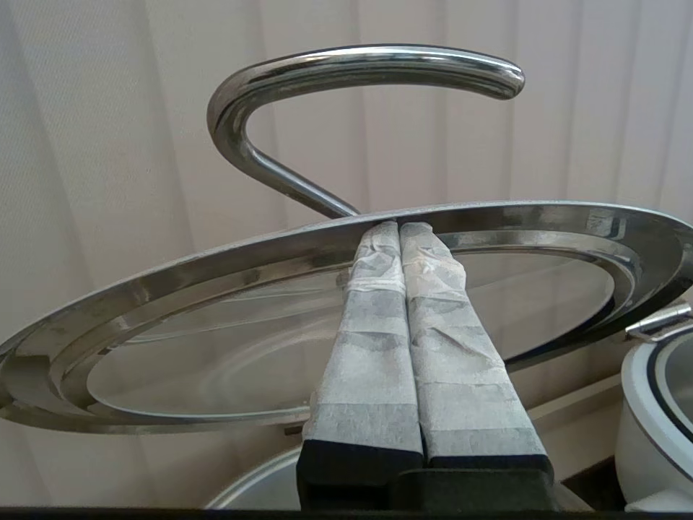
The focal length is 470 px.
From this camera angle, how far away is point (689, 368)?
0.486 metres

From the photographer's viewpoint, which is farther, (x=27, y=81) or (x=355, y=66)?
(x=27, y=81)

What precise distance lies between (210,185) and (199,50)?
9.5 cm

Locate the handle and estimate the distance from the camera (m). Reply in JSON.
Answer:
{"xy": [359, 64], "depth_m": 0.127}

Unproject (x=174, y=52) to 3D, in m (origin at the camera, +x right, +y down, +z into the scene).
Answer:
(-0.119, -0.144, 0.328)

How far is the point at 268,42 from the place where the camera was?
346mm

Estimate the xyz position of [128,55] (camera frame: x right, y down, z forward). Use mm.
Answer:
(-146, -137, 320)

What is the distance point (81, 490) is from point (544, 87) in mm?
552

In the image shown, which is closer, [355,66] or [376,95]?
[355,66]

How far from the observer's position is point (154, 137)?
1.118ft

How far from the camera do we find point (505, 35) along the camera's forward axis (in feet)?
1.345

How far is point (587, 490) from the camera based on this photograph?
1.504ft

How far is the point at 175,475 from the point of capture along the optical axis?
1.414 feet

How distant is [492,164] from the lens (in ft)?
1.461

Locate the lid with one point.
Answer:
(546, 216)

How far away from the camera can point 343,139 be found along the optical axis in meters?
0.389

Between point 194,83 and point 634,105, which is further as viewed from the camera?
point 634,105

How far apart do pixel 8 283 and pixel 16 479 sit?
0.555 ft

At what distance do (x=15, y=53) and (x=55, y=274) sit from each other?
0.482 feet
